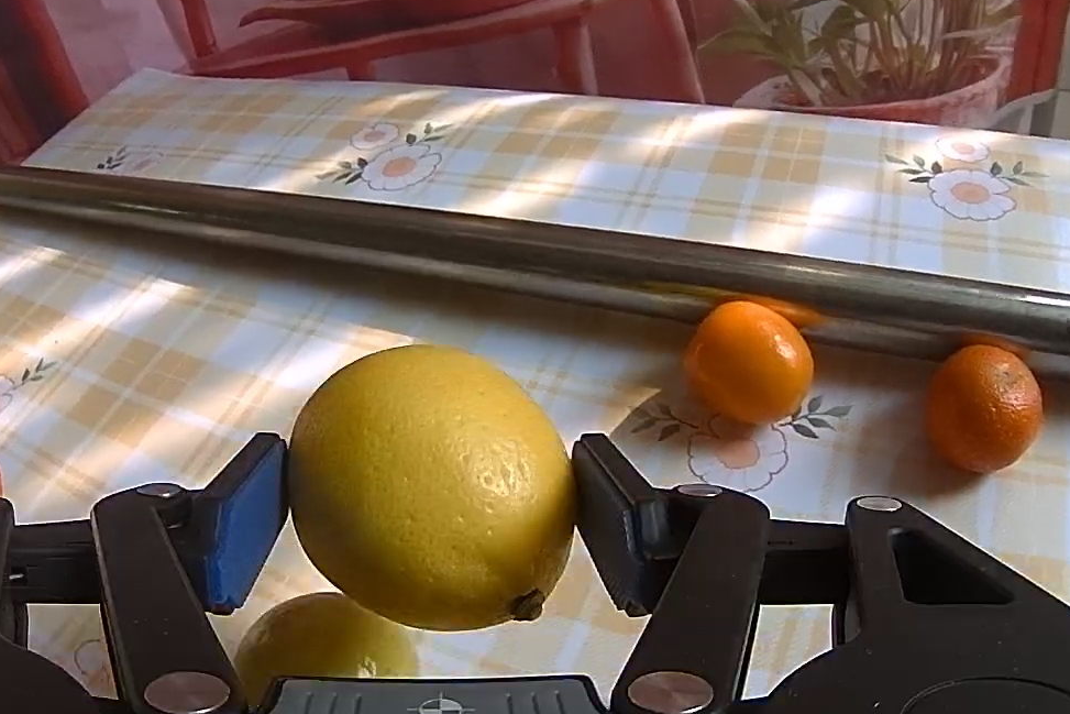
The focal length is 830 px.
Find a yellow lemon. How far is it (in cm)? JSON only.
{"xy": [433, 487], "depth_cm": 10.6}
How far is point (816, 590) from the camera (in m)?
0.086
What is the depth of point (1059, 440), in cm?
19.4
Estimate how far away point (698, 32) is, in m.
0.692
